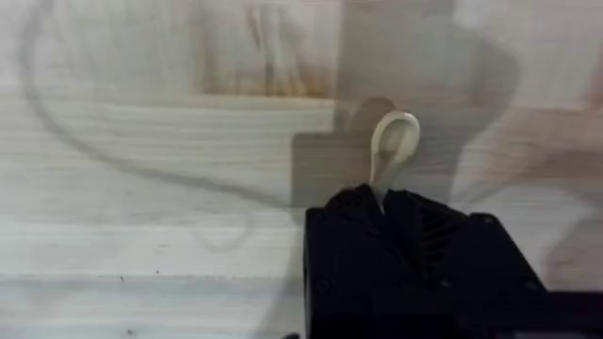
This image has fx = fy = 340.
depth to the surface at (399, 104) = 0.204 m
camera depth of the surface at (356, 23) = 0.178 m
the surface at (205, 137) camera range = 0.211 m
deeper of the surface at (437, 178) and the surface at (576, 258) = the surface at (576, 258)
the surface at (350, 102) camera distance = 0.202 m
the surface at (31, 171) z distance from camera = 0.219 m
